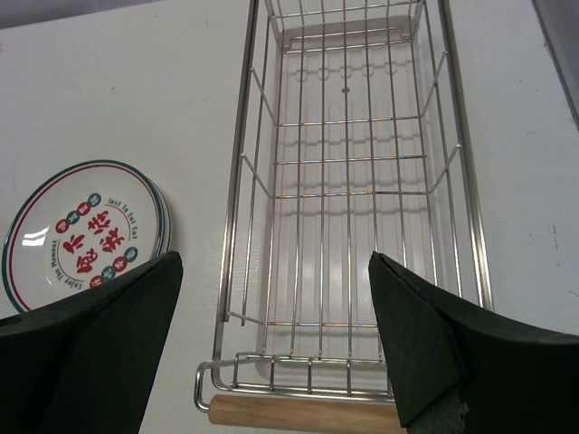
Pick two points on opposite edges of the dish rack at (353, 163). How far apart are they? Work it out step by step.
Actual size ≈ 17.1 cm
Opposite edges: (227, 204), (480, 223)
Size in pixels = √((480 − 227)² + (223 − 204)²) = 254 px
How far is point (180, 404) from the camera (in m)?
0.360
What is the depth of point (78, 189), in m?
0.438
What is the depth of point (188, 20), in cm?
54.5
